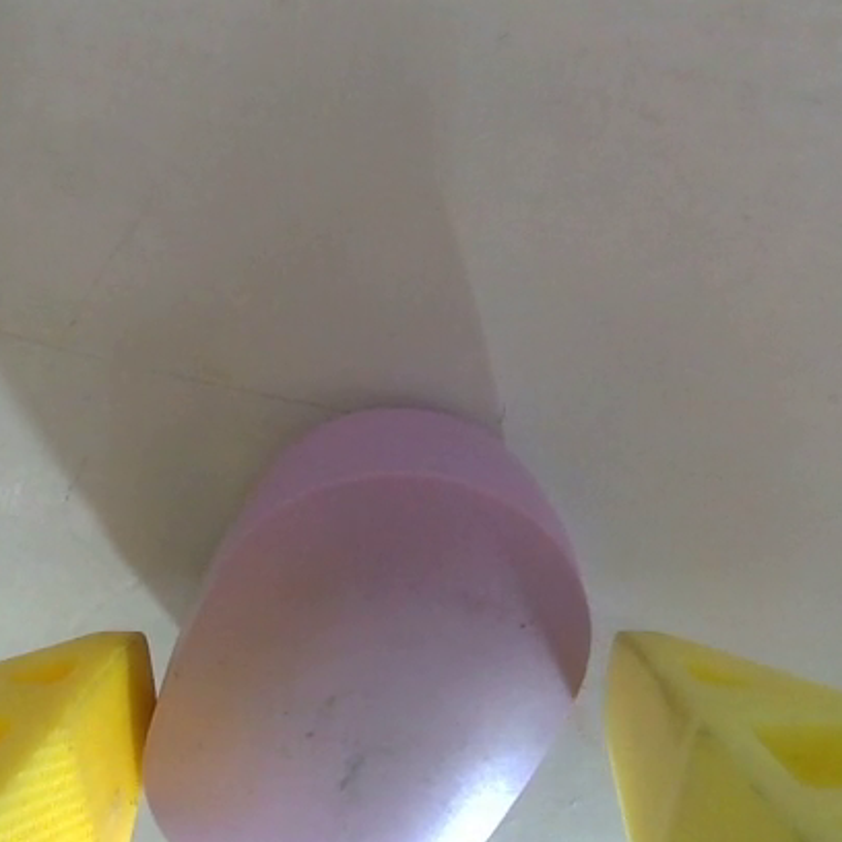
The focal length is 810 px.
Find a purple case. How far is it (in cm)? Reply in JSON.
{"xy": [374, 673], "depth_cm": 8.1}
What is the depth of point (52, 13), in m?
0.09
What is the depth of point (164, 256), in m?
0.09
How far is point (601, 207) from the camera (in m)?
0.09
